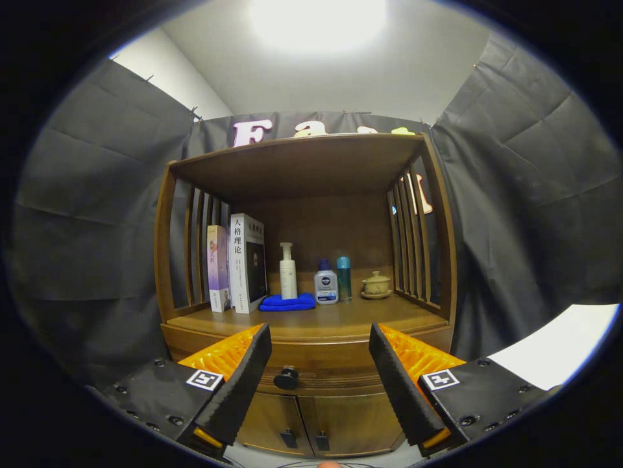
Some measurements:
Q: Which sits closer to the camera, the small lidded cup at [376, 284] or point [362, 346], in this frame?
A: point [362, 346]
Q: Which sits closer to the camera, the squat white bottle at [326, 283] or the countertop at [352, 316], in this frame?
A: the countertop
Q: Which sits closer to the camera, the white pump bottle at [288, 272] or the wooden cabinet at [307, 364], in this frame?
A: the wooden cabinet
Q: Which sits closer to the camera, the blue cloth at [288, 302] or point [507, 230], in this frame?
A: the blue cloth at [288, 302]
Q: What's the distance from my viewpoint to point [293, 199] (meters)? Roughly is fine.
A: Maybe 0.70 m.
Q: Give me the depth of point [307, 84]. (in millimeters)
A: The depth is 2023 mm.
